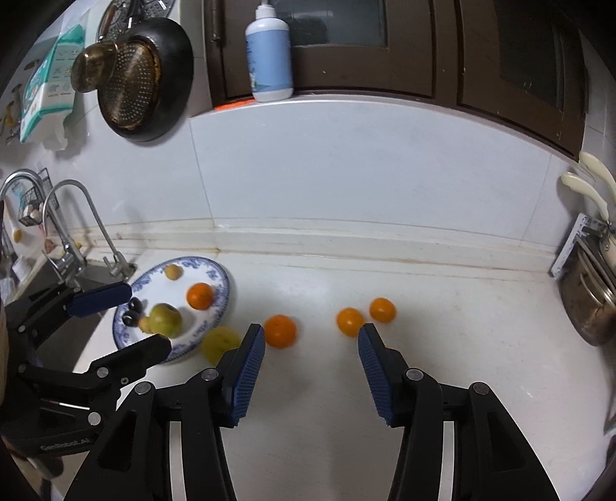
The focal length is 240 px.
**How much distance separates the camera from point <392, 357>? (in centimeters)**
8.9

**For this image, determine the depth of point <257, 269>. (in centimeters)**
38.0

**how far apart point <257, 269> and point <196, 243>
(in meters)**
0.148

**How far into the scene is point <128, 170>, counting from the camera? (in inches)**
13.3

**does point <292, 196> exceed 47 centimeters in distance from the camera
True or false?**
false

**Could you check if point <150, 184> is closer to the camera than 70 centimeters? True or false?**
true

